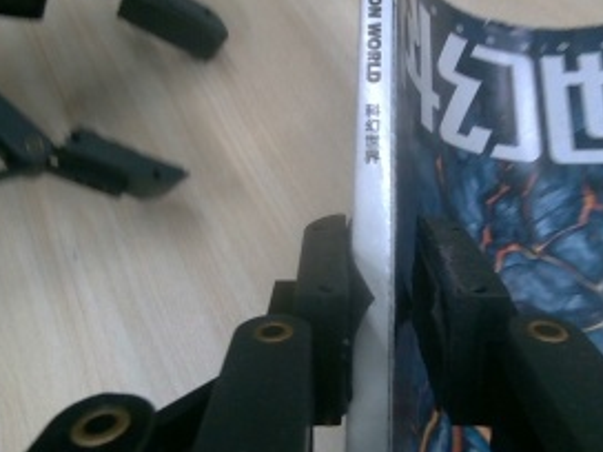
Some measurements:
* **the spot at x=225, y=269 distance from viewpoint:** 0.18 m
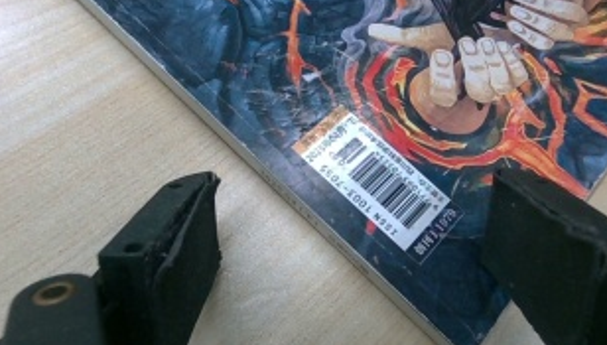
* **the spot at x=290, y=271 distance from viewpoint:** 0.11 m
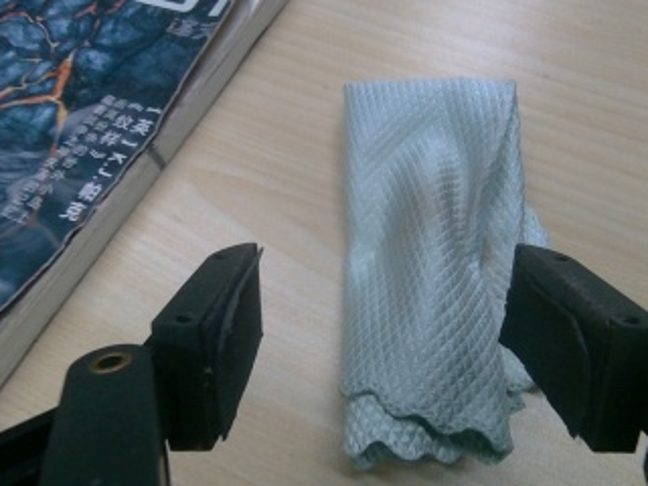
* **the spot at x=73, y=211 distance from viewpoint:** 0.16 m
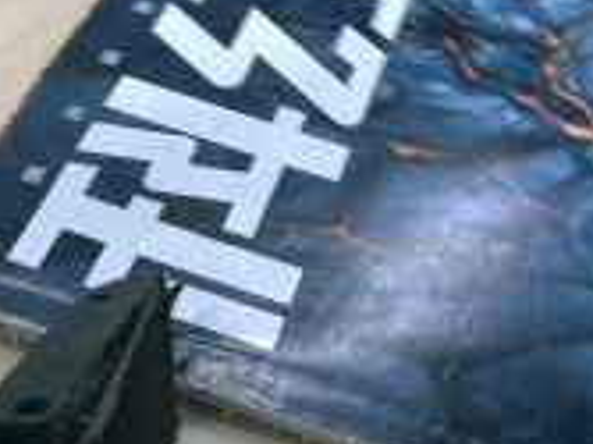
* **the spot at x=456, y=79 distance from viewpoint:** 0.13 m
